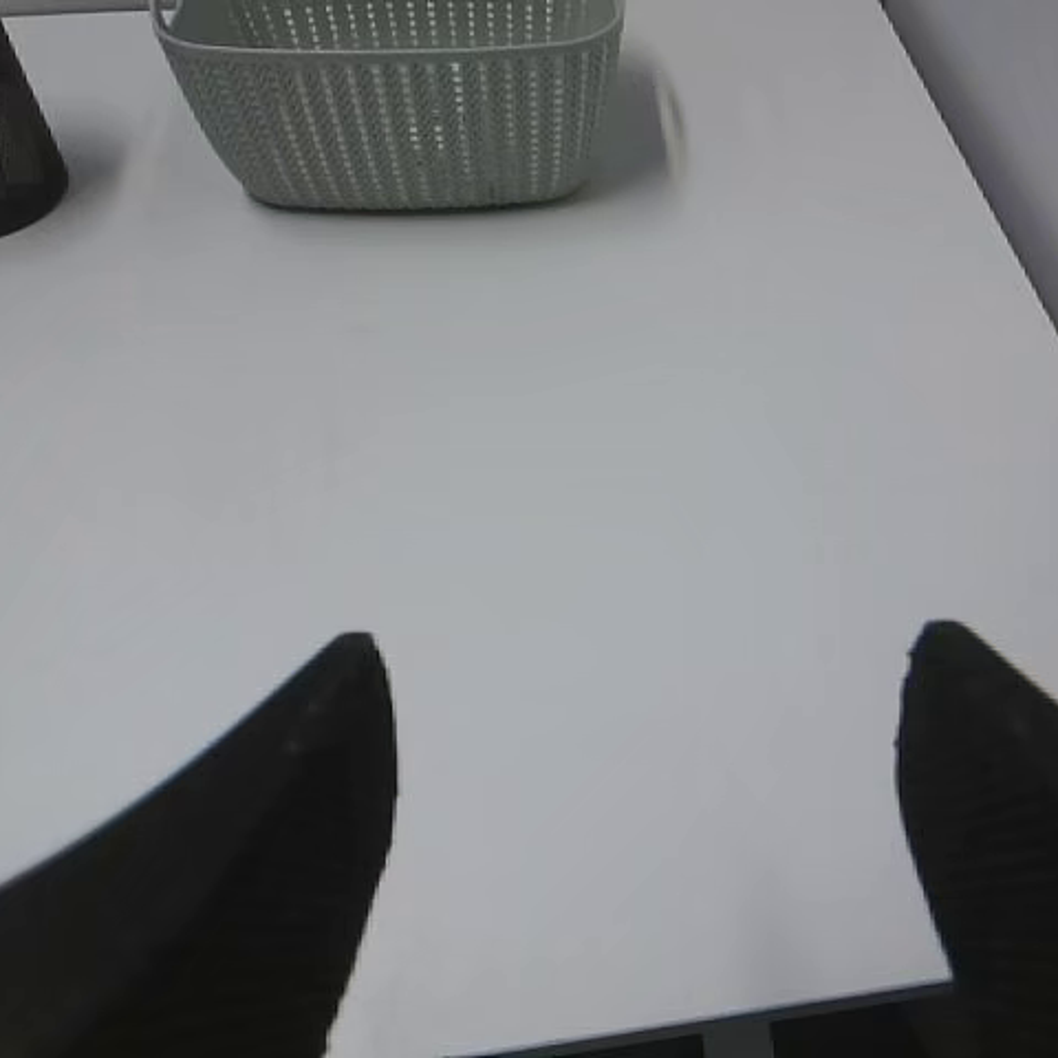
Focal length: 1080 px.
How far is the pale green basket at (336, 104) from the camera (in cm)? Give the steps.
Real size ≈ 17.4 cm
Opposite edges: (190, 104), (602, 104)
Apparent size = 602 − 190 = 412 px
Depth = focal length × real size / apparent size = 1080 × 17.4 / 412 = 45.6 cm
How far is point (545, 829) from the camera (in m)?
0.33
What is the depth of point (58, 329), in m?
0.45
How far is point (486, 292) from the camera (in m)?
0.48
